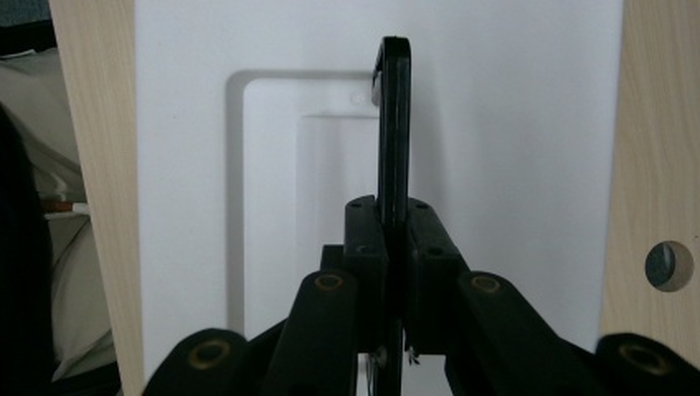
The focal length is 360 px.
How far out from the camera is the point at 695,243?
1.133 ft

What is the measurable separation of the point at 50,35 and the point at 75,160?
17.7 cm

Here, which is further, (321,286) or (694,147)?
(694,147)

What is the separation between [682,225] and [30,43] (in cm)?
74.1

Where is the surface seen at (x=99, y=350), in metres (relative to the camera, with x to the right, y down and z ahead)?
(-0.290, 0.178, 0.413)

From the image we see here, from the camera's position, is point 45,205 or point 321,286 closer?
point 321,286

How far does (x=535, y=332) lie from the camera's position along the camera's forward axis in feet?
0.187

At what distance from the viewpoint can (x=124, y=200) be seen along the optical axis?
0.306 metres

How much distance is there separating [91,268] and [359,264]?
421mm

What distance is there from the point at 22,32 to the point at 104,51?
0.254m

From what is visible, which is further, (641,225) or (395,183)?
(641,225)

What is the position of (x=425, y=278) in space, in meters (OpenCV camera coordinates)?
(0.016, 0.017, 0.075)

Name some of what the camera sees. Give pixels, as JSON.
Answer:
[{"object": "white lid", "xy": [510, 124]}]

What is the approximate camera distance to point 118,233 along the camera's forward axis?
0.306 meters

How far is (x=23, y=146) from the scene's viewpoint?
1.214ft

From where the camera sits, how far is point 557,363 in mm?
51

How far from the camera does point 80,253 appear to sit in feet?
1.271

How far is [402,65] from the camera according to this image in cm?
8.6
